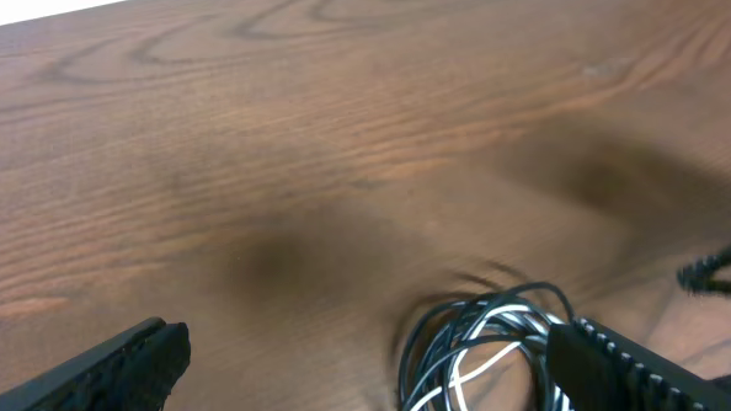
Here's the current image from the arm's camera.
the point at column 57, row 14 depth from viewpoint (inches) = 18.4
the point at column 41, row 41 or the point at column 683, row 348 nearer camera = point at column 683, row 348
the point at column 634, row 123 camera range (inches) = 16.7
the point at column 57, row 14–the point at column 80, row 336 distance (inches) = 15.4
the point at column 683, row 348 to the point at column 347, row 21 straight line (inches) = 18.4
straight-line distance the point at column 41, row 41 to the point at column 524, row 193 (inches) = 21.5
more distant: the point at column 347, row 21 or the point at column 80, row 336 = point at column 347, row 21
